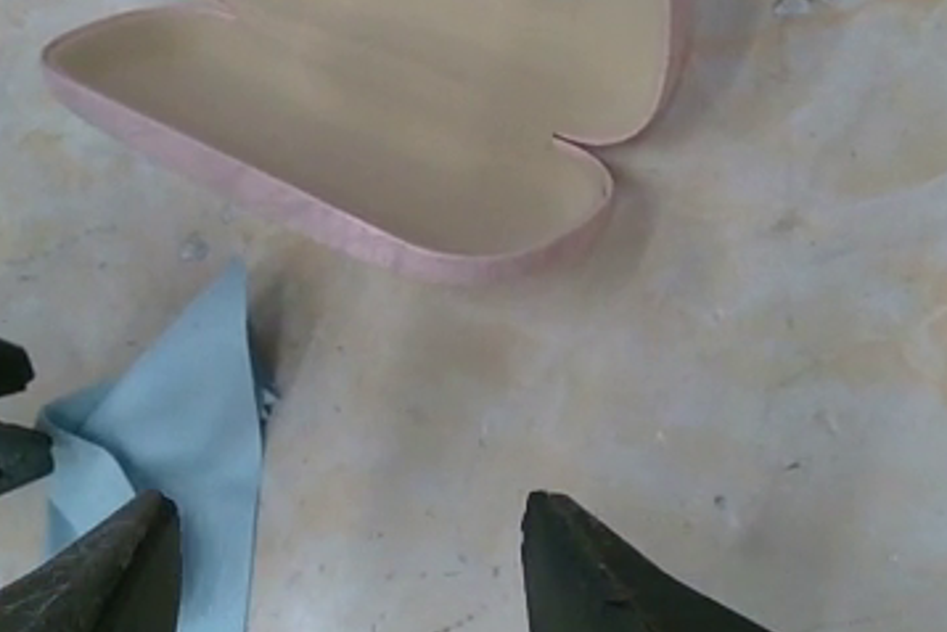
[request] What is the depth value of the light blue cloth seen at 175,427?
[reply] The light blue cloth seen at 175,427 sits about 29.4 cm away.
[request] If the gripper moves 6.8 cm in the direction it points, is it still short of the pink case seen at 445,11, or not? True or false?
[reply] True
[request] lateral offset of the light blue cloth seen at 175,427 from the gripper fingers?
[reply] Roughly 5.5 cm to the left for the light blue cloth seen at 175,427.
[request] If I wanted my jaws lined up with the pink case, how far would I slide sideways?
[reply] 2.0 cm to the right, roughly.
